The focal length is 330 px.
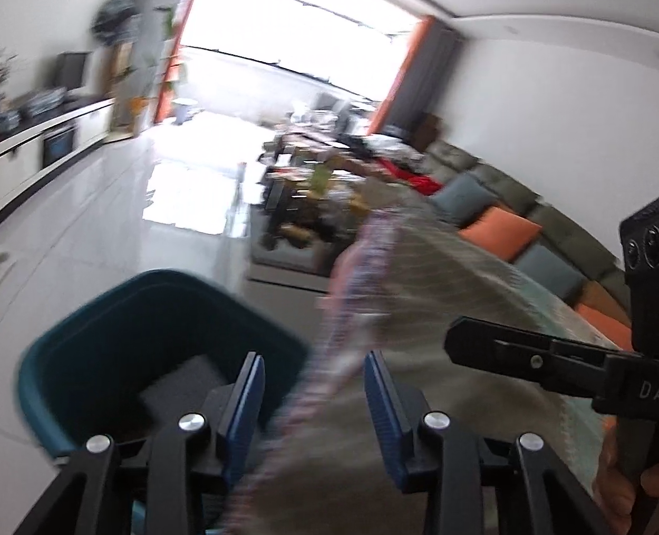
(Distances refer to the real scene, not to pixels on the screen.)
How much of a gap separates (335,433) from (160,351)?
215 millimetres

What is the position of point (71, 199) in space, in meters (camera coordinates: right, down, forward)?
(-1.446, -0.400, 1.376)

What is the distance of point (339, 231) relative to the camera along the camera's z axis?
3.610 feet

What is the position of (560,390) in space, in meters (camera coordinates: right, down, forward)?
(0.092, 0.047, 0.097)

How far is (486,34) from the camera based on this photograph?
2.659 meters

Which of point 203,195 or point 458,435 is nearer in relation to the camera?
point 458,435

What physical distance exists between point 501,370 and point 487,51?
13.183 ft

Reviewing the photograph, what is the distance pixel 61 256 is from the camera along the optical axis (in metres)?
1.038

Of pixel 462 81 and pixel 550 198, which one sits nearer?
pixel 550 198

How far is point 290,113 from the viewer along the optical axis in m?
4.383

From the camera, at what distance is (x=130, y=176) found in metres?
1.859

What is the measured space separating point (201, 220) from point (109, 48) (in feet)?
6.878

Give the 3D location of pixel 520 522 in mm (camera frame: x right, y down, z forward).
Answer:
(41, 53, 43)

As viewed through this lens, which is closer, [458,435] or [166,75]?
[458,435]

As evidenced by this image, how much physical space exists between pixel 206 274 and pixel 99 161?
58.75 inches

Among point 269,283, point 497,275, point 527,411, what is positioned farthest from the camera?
point 269,283

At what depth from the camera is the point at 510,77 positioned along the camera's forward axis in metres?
2.466

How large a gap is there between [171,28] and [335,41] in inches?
109.73

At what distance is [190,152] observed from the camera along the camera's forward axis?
2612 millimetres

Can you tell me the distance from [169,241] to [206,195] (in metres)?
0.660

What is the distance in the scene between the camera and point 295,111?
4084 millimetres

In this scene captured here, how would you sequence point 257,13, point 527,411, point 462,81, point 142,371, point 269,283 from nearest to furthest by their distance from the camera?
point 527,411 → point 142,371 → point 269,283 → point 462,81 → point 257,13

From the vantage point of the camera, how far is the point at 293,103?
440.5 cm
